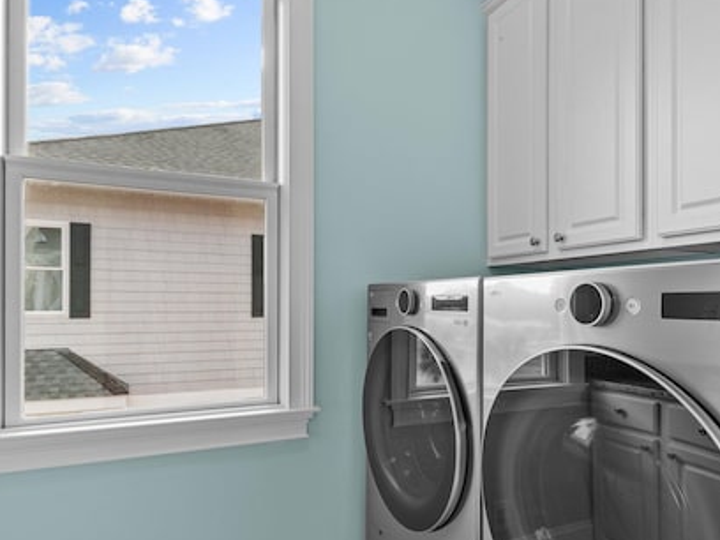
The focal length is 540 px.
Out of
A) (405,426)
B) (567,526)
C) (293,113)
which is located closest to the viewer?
(567,526)

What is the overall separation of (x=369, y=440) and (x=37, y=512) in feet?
3.27

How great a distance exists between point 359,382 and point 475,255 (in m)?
0.69

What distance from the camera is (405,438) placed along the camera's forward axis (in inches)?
63.3

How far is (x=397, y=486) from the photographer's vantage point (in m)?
1.63

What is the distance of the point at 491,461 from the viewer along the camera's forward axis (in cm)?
121

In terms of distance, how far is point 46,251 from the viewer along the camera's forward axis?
5.46 feet

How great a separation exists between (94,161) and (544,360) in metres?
1.47

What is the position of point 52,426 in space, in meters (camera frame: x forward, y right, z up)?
(1.59, -0.90, -0.46)

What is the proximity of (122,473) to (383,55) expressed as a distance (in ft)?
5.51

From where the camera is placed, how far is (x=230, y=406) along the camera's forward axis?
1828 mm

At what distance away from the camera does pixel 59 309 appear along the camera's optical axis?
1662 mm

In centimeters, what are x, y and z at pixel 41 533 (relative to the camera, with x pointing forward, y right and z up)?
(153, -91, -75)

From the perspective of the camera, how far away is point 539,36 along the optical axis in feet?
6.10

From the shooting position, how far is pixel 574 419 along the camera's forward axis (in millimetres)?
987

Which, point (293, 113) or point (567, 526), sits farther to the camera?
point (293, 113)

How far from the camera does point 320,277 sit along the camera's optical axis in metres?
1.91

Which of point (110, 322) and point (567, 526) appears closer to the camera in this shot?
point (567, 526)

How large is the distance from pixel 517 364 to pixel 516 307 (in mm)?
120

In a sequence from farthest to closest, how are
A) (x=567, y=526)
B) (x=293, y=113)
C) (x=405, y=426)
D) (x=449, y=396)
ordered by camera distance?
(x=293, y=113) → (x=405, y=426) → (x=449, y=396) → (x=567, y=526)

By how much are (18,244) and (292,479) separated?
1105mm

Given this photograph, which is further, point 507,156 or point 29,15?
point 507,156

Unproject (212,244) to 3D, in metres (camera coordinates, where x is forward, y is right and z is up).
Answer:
(1.86, -0.50, 0.08)
